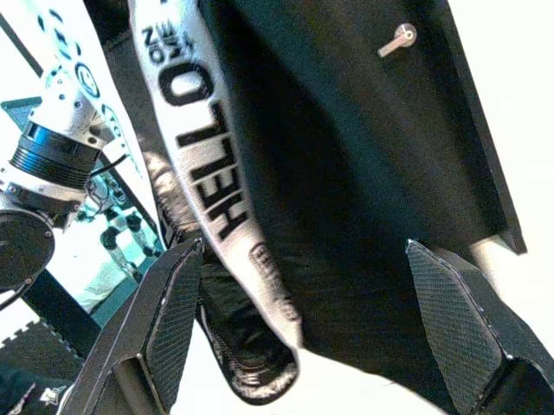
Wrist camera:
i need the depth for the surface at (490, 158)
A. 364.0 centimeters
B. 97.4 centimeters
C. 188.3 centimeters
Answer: B. 97.4 centimeters
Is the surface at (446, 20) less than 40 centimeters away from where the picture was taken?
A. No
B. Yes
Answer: A. No
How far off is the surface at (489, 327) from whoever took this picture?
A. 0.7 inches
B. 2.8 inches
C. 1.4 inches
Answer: B. 2.8 inches
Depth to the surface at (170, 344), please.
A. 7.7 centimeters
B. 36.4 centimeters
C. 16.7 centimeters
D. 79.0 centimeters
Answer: A. 7.7 centimeters
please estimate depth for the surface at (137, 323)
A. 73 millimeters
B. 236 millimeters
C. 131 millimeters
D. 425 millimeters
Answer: A. 73 millimeters
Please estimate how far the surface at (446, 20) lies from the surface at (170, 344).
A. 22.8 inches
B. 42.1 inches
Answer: B. 42.1 inches
